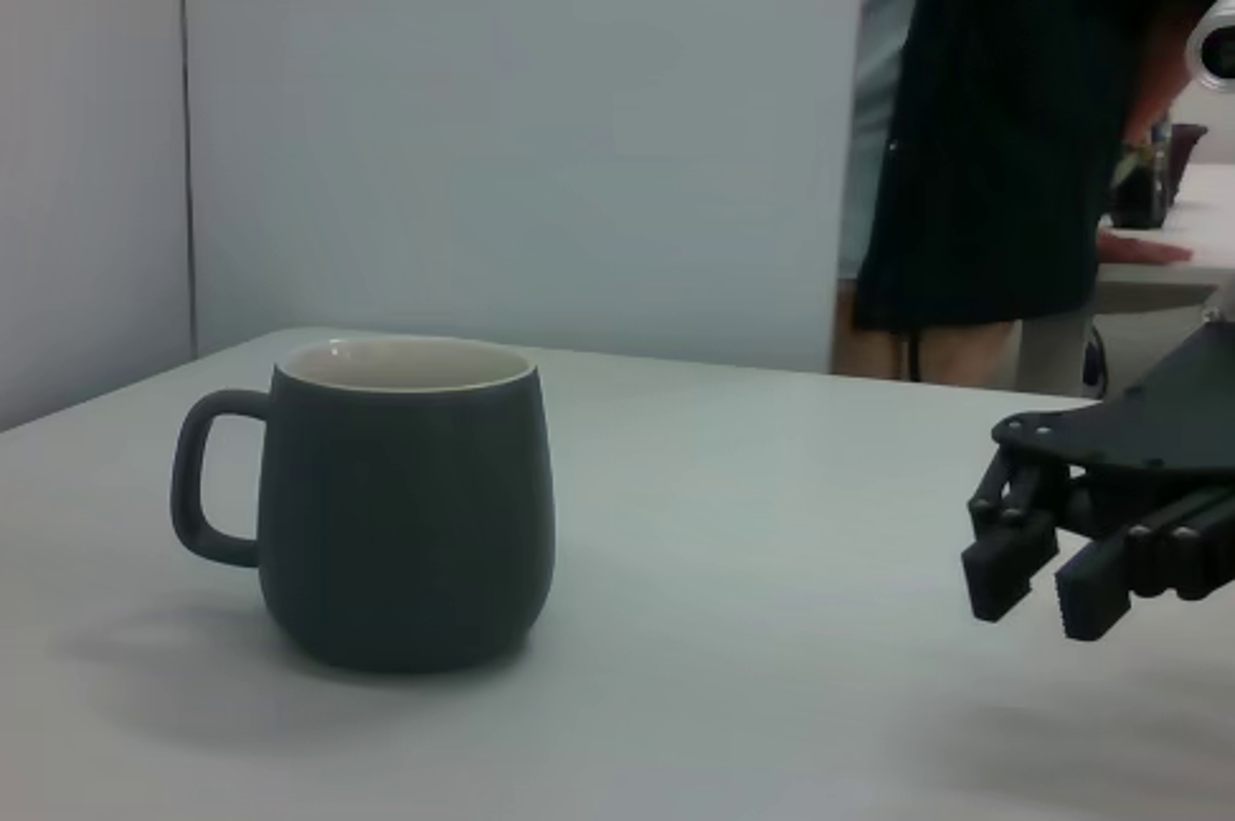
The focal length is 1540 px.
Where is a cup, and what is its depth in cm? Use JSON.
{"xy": [401, 500], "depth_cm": 44.5}
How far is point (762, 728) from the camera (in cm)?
42.7
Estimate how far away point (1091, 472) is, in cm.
38.3
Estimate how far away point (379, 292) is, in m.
0.89
